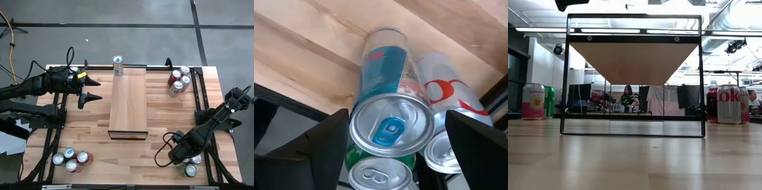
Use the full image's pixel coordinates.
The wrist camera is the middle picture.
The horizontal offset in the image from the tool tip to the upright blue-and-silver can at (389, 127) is 0.7 cm to the left.
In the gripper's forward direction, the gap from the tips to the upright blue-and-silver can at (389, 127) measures 1.0 cm.
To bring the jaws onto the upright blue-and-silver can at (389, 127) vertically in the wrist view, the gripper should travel 1.5 cm down.
